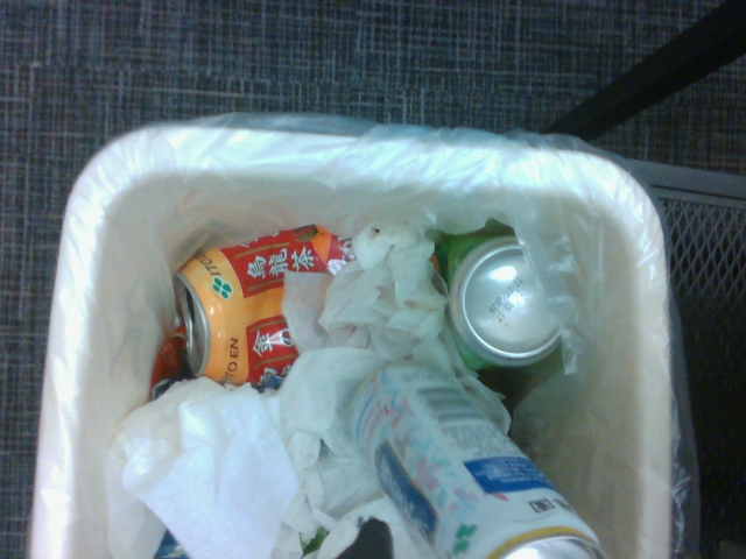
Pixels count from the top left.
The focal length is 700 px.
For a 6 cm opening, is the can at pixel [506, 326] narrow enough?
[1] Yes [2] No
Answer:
1
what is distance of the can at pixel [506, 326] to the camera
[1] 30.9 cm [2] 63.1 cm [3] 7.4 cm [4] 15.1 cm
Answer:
1
